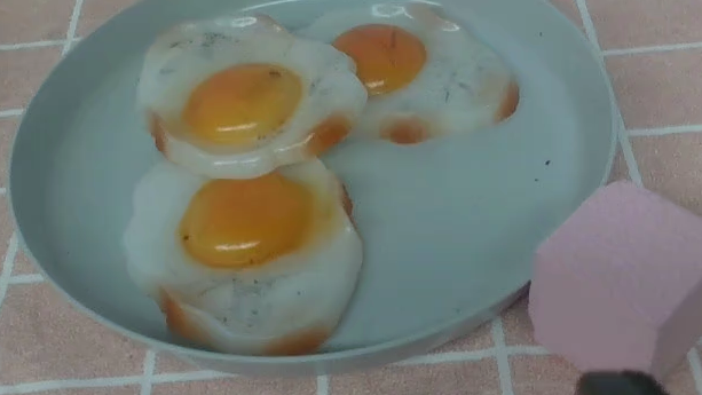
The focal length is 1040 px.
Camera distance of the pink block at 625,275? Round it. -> The pink block at 625,275 sits about 10 inches away.
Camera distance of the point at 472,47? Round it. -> The point at 472,47 sits about 14 inches away.
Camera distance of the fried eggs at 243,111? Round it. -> The fried eggs at 243,111 sits about 13 inches away.
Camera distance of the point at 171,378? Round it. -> The point at 171,378 sits about 11 inches away.
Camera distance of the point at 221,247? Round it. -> The point at 221,247 sits about 12 inches away.
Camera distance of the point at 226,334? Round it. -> The point at 226,334 sits about 11 inches away.
